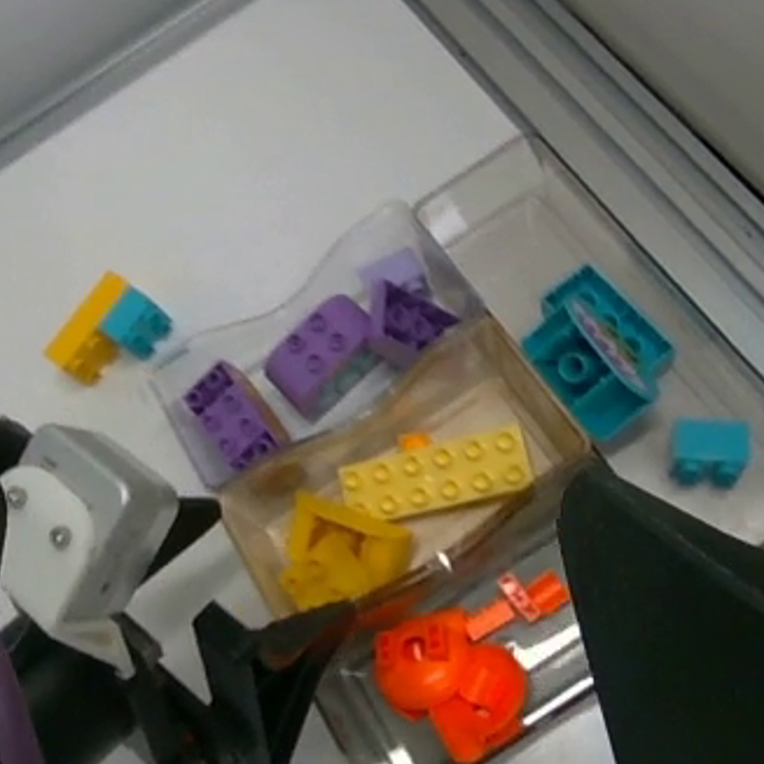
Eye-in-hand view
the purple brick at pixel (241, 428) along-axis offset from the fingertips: 20 cm
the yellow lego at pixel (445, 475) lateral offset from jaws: right by 8 cm
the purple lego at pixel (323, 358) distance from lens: 47 cm
